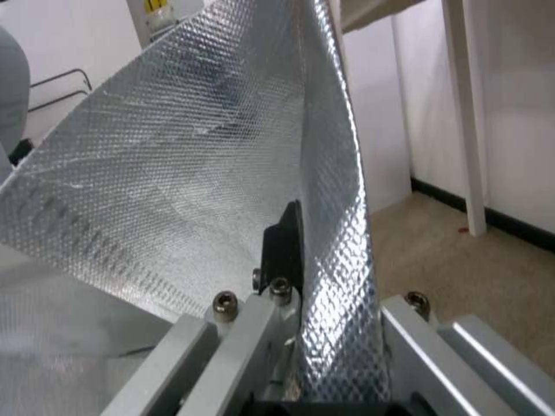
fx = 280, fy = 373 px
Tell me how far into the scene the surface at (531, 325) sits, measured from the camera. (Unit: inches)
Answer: 27.7 in or so.
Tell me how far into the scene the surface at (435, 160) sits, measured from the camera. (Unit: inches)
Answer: 48.8 in or so.
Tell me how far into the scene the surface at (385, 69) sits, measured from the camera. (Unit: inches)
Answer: 50.7 in or so.
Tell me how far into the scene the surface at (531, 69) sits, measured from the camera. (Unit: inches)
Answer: 30.3 in or so.
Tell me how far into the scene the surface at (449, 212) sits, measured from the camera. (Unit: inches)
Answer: 47.2 in or so.
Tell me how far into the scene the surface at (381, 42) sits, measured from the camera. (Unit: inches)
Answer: 49.6 in or so.
